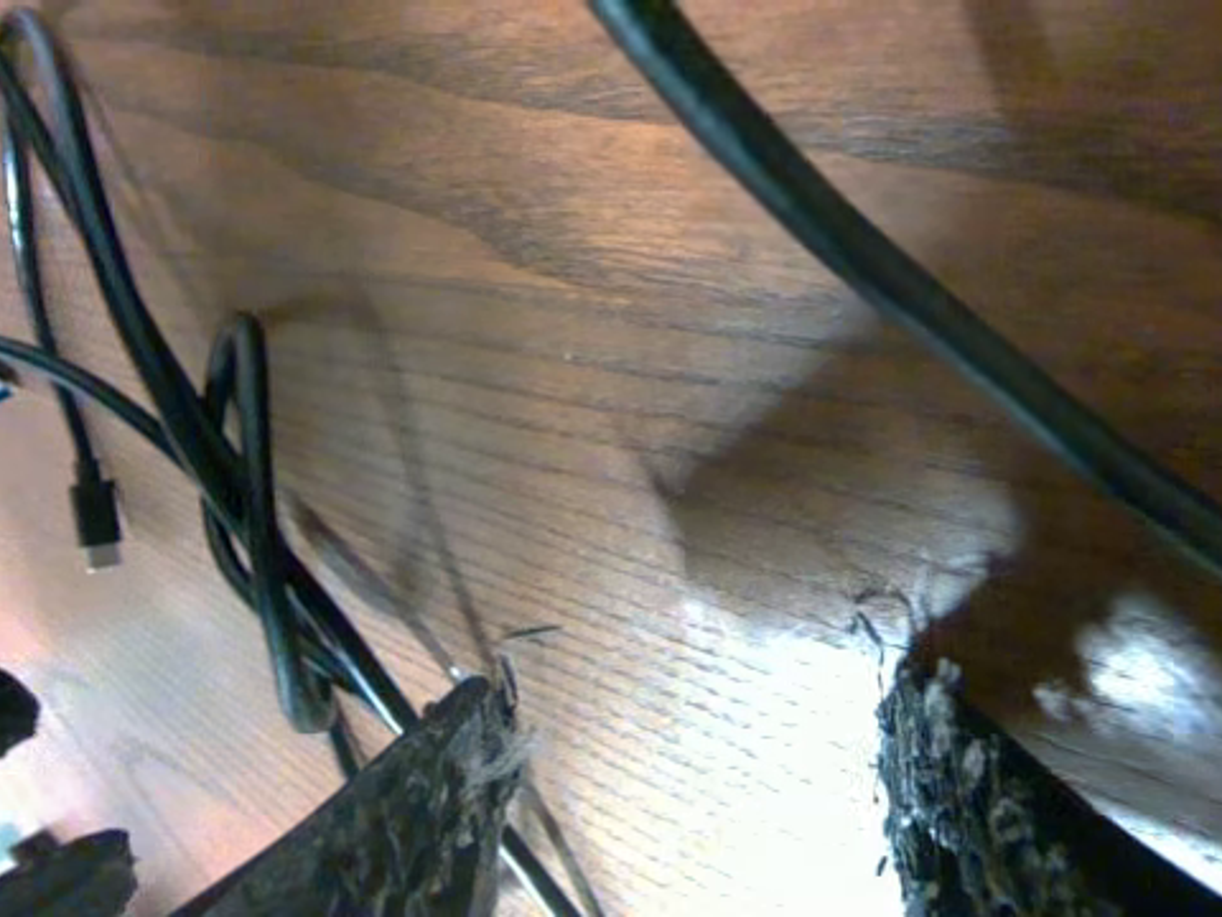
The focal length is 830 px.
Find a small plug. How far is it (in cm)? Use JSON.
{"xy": [92, 495], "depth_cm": 23.1}
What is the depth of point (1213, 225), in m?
0.064
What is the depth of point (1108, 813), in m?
0.086
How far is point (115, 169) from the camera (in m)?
0.172
